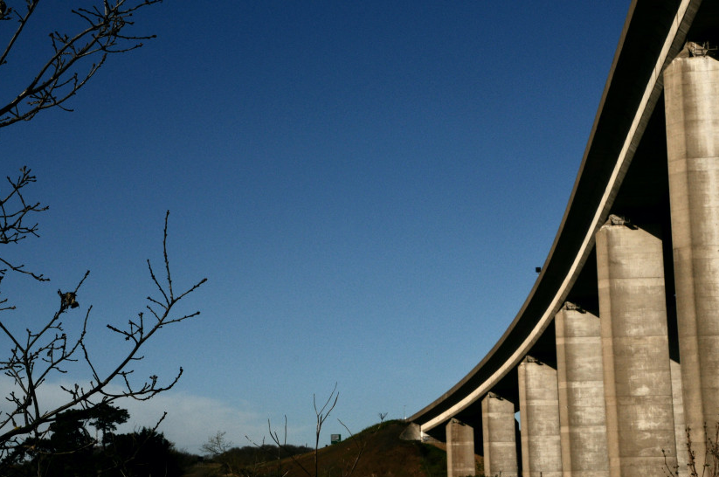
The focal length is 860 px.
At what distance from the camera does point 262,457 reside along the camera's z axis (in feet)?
36.4

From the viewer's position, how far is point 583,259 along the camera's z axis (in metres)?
37.0

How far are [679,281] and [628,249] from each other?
37.7 feet

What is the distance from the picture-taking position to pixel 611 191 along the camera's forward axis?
30.4 meters

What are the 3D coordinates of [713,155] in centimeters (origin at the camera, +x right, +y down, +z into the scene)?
(823, -192, 1991)

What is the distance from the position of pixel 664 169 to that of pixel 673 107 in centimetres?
773

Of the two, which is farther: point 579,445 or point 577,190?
point 579,445

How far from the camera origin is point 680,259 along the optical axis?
20.1m

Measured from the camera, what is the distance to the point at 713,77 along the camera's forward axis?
66.2 feet

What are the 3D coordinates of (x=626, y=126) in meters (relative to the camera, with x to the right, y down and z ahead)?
(8.52, -3.57, 27.27)

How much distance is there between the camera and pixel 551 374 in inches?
2172

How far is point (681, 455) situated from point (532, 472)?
19787 mm

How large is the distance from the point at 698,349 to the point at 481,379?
5375 centimetres

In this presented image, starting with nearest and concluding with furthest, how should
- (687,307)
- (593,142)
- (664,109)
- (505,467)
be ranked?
(687,307) < (664,109) < (593,142) < (505,467)

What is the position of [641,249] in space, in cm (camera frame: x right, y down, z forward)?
(1031, 40, 3125)

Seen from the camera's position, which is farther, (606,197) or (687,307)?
(606,197)

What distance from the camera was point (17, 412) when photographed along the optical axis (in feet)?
16.6

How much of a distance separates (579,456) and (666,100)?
2286 centimetres

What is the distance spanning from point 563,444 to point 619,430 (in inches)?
454

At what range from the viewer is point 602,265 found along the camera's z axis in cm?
3168

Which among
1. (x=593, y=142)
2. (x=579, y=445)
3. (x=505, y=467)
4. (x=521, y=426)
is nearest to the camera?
(x=593, y=142)

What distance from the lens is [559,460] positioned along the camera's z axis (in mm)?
53019
